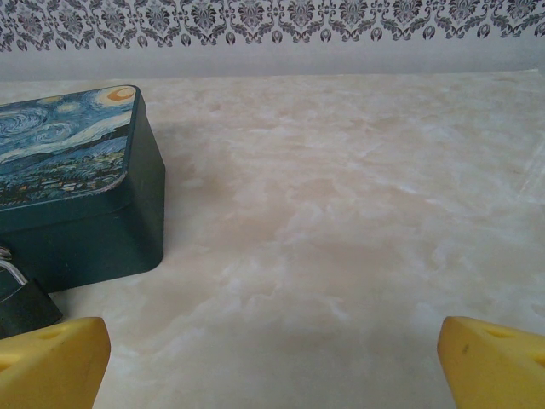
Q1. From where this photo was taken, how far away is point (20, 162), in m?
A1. 0.19 m

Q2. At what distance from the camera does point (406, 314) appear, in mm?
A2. 189 mm

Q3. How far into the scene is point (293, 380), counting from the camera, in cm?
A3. 17 cm

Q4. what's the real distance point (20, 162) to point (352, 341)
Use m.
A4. 0.21 m

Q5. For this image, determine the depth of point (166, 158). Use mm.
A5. 315 mm

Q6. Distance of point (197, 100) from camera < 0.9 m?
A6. yes

